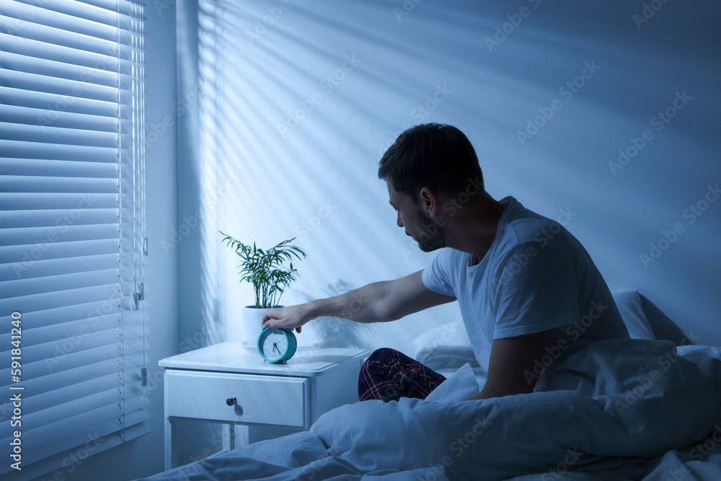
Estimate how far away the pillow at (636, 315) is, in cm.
164.2
